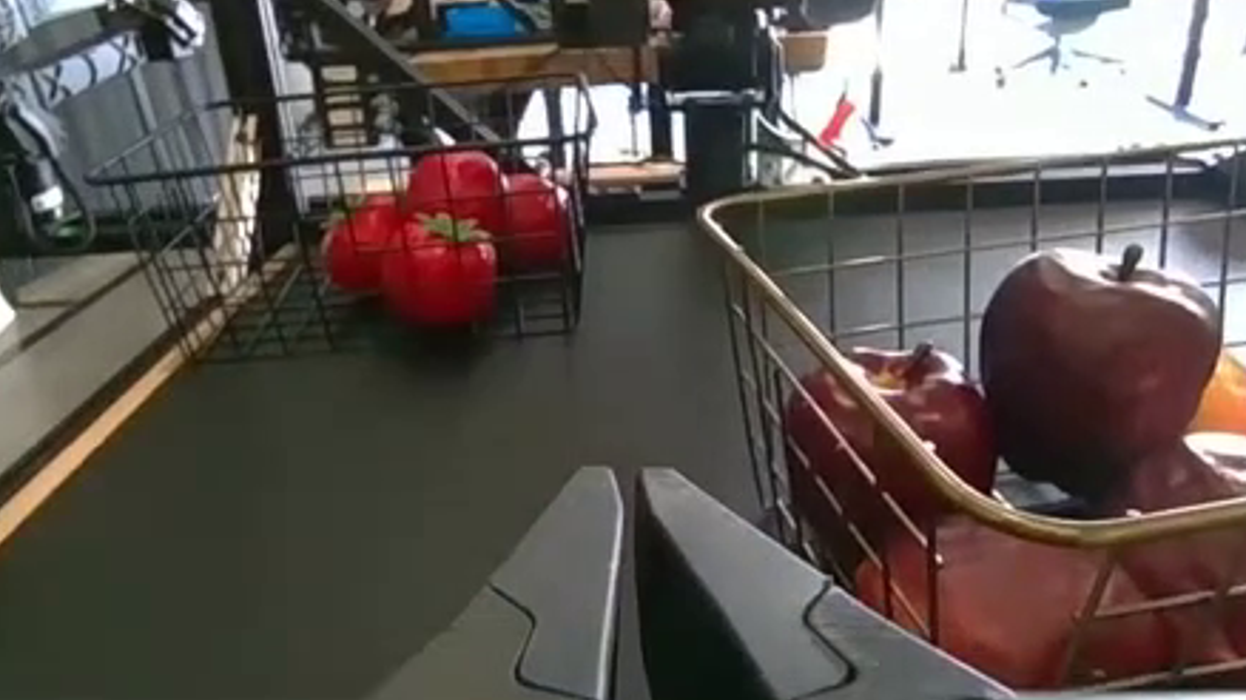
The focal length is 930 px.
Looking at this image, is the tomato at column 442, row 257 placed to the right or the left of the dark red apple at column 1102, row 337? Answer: left
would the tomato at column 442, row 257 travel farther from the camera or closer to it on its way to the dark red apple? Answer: closer
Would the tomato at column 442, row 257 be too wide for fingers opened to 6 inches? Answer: no
